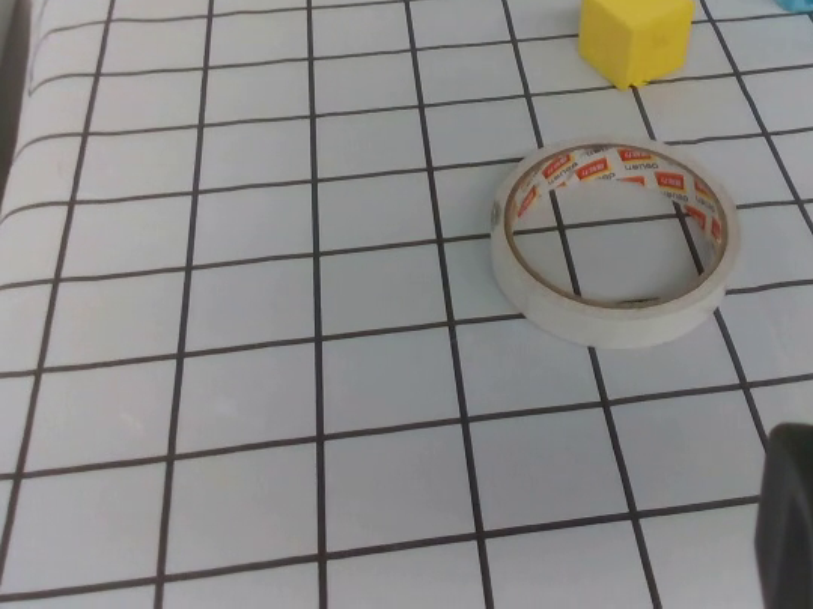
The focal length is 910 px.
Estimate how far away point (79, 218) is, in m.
0.387
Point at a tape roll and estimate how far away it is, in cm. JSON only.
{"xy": [651, 322], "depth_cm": 33.0}
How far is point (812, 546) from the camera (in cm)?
8.6
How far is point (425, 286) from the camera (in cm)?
36.1
